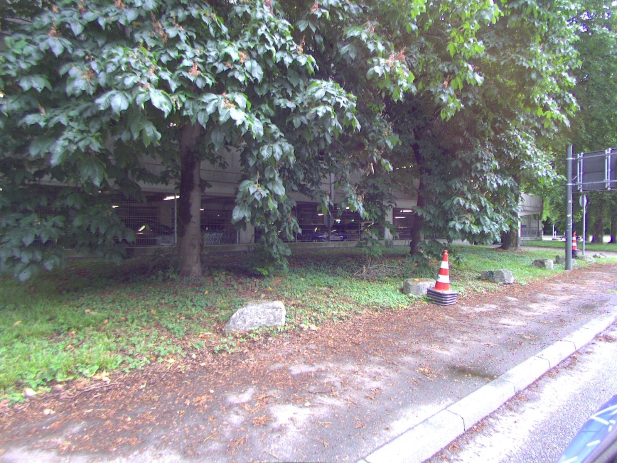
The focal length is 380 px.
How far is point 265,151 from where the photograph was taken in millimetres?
3595

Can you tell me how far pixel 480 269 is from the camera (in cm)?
1126

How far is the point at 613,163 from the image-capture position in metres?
12.8

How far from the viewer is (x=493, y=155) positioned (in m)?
9.67

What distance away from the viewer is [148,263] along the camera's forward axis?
8109 millimetres

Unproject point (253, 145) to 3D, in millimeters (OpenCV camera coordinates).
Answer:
(-534, -801, 3683)

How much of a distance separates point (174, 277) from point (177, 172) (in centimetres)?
216

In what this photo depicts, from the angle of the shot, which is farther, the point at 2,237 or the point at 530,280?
the point at 530,280

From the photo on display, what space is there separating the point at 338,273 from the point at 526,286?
14.7 feet

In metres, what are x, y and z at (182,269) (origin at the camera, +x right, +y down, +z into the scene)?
(-2.30, 0.67, 6.94)

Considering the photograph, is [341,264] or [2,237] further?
[341,264]

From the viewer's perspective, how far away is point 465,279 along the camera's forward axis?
9.64 m

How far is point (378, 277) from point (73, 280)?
6.17 metres

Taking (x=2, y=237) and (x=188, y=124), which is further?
(x=2, y=237)

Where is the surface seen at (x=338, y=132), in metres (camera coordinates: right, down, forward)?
(0.31, -1.00, 4.03)

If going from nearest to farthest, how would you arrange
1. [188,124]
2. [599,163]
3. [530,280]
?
[188,124]
[530,280]
[599,163]

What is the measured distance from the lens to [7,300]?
4.85 metres

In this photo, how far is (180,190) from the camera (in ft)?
22.9

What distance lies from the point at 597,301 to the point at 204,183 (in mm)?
7869

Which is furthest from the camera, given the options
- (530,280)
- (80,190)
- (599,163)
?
(599,163)

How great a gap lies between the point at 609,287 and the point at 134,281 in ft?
34.8

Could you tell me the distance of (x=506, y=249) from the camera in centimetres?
1736

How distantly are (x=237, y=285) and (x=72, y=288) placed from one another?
253 cm
